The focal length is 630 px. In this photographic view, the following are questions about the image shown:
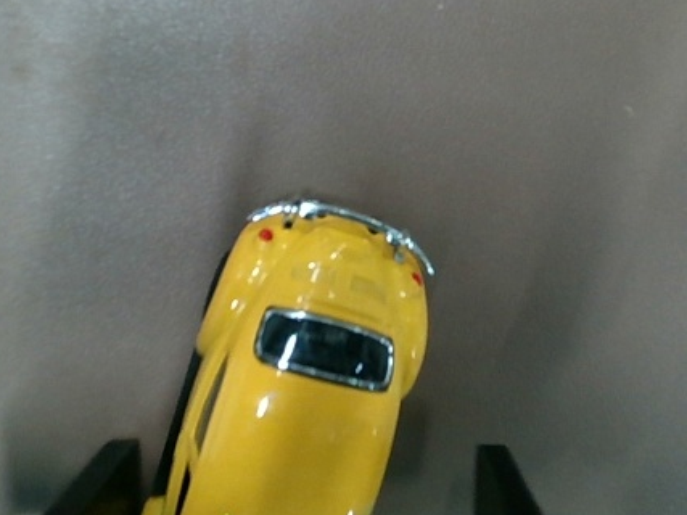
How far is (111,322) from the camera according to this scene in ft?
0.465

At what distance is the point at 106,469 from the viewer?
141mm

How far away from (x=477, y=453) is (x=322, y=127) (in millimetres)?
84

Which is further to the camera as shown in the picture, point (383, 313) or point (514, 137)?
point (514, 137)

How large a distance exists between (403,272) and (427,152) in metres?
0.032

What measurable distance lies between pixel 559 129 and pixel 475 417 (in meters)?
0.073

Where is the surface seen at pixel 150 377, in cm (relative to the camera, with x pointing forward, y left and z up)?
(14.6, 4.5, -2.8)

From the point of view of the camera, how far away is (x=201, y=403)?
4.71 inches

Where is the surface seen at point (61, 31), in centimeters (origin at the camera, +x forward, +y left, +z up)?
(12.6, 5.8, 4.7)

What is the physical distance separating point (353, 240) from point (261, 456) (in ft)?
0.141

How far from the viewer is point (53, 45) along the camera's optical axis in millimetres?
126

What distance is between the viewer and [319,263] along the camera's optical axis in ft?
0.387

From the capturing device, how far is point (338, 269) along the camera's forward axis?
4.65 inches

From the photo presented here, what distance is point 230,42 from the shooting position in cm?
13.0

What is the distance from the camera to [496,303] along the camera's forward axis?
0.151 meters

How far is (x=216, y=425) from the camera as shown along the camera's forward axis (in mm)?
115

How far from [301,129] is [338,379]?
55 mm

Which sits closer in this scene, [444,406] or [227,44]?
[227,44]

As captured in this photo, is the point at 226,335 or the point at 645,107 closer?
the point at 226,335

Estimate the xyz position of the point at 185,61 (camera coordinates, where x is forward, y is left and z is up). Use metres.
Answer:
(0.130, 0.033, 0.041)

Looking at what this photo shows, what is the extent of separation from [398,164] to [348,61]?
2.5 cm
